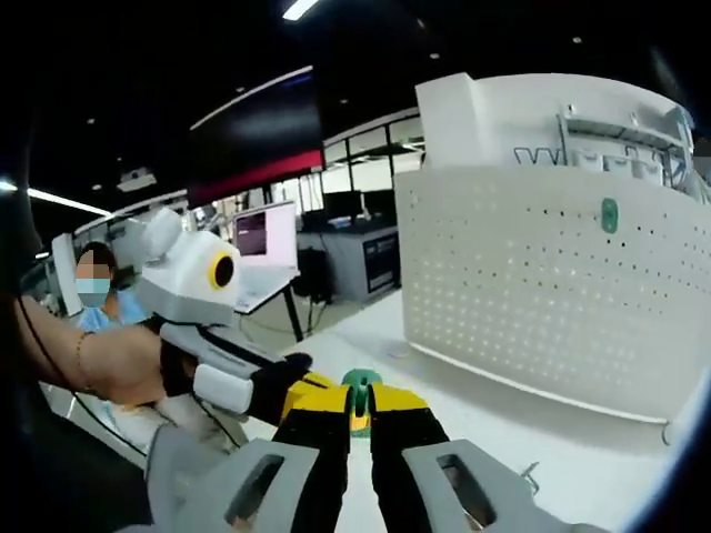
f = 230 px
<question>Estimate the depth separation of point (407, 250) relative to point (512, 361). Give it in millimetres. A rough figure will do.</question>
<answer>116 millimeters</answer>
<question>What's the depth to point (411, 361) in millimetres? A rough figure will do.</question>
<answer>465 millimeters</answer>
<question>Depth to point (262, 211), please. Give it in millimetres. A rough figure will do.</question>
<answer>781 millimeters</answer>
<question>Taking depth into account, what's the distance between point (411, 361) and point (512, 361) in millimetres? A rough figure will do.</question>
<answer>211 millimeters</answer>
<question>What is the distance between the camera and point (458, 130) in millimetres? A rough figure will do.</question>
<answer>2109 millimeters</answer>
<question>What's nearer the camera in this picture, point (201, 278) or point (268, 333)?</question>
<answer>point (201, 278)</answer>
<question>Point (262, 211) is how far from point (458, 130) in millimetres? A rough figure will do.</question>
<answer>2415 millimeters</answer>
